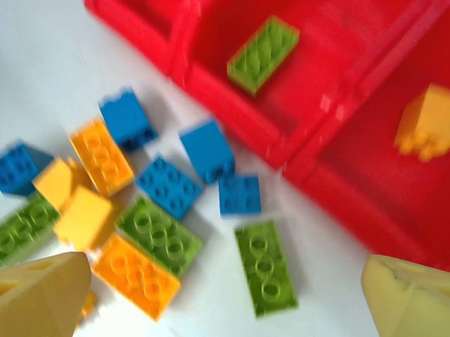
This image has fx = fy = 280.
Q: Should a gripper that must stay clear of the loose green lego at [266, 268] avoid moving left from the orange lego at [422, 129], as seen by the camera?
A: yes
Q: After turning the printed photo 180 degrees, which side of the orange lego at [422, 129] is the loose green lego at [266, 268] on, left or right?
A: right
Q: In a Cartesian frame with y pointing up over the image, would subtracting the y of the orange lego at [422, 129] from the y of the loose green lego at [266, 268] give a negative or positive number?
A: negative
